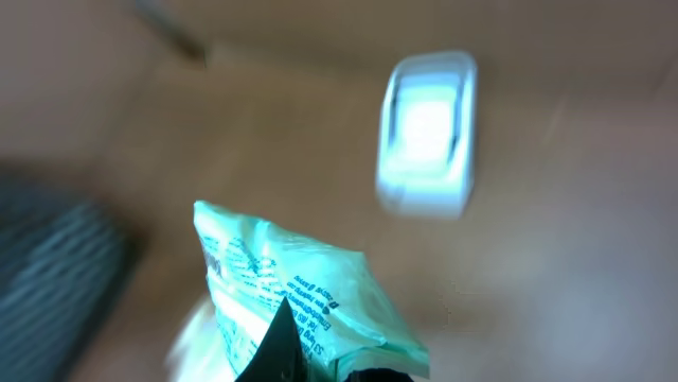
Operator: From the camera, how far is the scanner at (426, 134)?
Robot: approximately 13.7 inches
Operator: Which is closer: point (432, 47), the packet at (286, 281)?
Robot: the packet at (286, 281)
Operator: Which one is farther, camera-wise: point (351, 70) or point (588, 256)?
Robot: point (351, 70)
